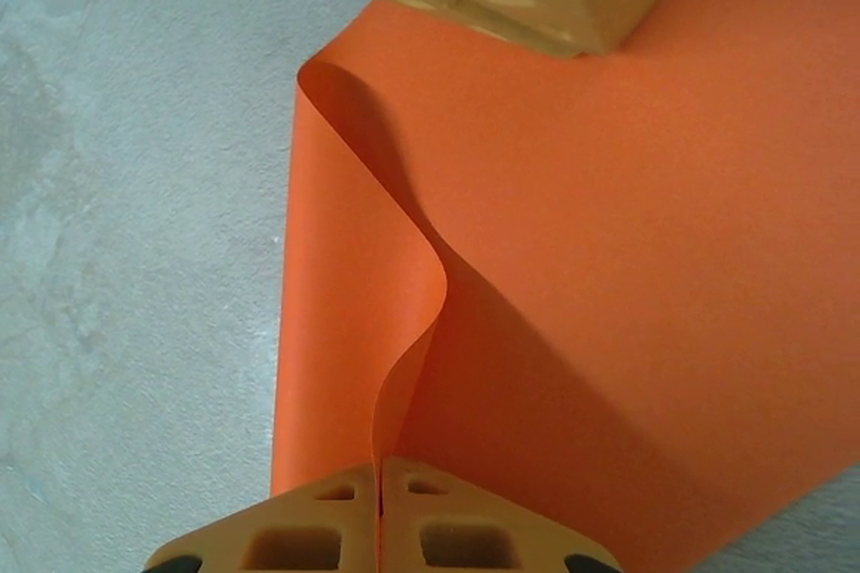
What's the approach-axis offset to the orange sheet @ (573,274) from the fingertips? 0.5 centimetres
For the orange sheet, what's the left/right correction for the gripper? right 2.6 centimetres
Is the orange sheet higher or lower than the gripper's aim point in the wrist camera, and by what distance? up 3.6 centimetres
